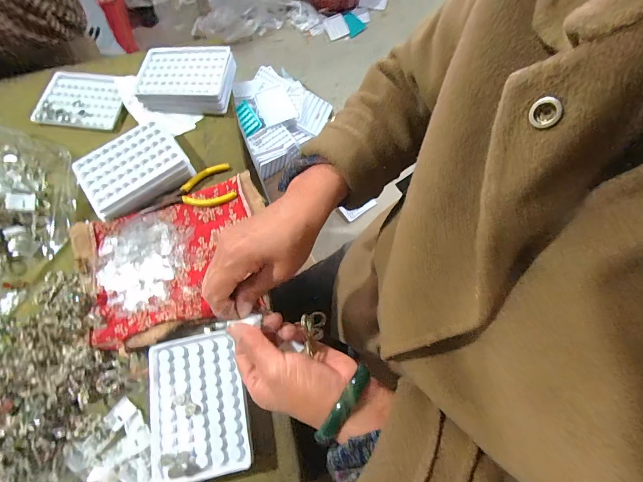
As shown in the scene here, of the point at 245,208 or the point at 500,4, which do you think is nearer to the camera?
the point at 500,4

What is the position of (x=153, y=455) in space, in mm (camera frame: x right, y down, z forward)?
(-166, 212, 318)

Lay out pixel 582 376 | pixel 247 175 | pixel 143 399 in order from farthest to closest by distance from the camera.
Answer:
1. pixel 247 175
2. pixel 143 399
3. pixel 582 376

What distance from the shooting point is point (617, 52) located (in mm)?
106

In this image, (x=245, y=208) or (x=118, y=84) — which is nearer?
(x=245, y=208)

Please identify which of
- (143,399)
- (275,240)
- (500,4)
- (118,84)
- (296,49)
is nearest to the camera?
(500,4)

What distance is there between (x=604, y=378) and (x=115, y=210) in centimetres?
46.8

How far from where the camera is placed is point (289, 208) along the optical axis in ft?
0.927

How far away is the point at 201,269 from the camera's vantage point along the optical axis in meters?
0.387

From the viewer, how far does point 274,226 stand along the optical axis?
272mm

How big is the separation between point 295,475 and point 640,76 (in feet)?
1.271

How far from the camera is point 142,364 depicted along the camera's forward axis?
363 millimetres

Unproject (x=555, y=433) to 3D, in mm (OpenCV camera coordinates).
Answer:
(115, 95, 159)

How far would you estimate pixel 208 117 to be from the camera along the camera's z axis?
18.59 inches

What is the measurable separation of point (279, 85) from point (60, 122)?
24.02 inches

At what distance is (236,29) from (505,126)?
167.9 centimetres

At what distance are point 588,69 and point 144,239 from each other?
42.6cm

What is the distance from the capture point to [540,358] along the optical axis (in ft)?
0.534

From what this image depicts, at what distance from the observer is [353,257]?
0.487m

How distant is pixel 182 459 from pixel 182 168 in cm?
32.3

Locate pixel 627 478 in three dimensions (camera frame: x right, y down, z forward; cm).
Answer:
(12.4, 9.6, 13.1)

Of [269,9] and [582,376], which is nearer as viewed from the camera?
[582,376]

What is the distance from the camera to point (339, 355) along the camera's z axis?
0.290 meters
